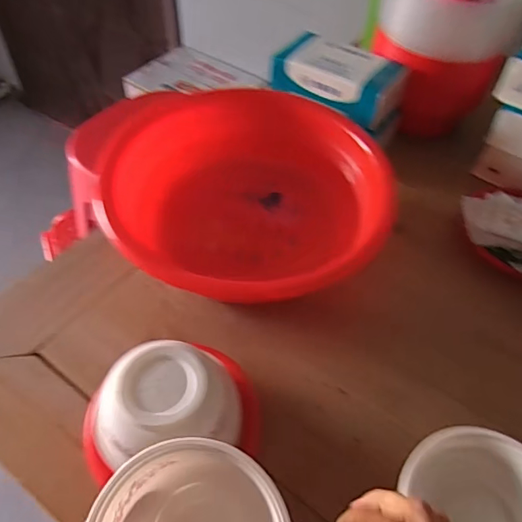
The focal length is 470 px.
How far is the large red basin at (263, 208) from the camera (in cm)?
52.1
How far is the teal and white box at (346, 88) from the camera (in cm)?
61.5
